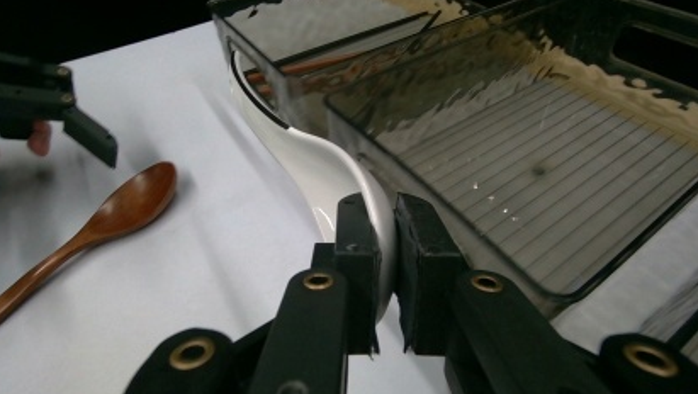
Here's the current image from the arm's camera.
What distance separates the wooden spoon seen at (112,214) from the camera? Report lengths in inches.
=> 9.3 inches.
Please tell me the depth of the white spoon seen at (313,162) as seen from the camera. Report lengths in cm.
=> 11.2 centimetres.
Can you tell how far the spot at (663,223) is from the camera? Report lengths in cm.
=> 13.5 centimetres.
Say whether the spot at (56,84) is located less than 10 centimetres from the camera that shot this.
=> No.
